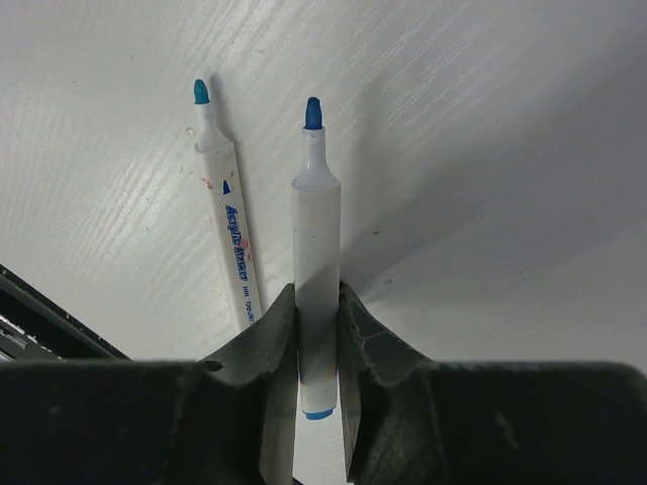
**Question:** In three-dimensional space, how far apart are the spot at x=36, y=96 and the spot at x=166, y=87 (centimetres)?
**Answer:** Around 5.5 centimetres.

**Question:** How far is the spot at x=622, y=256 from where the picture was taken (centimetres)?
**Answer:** Around 11.3 centimetres.

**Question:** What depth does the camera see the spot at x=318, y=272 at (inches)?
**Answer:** Around 4.4 inches.

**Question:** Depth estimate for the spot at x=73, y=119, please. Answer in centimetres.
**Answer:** Around 13.9 centimetres.

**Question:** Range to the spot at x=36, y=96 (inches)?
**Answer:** Around 5.4 inches.

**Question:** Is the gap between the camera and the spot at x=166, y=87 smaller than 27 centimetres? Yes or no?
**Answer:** Yes.

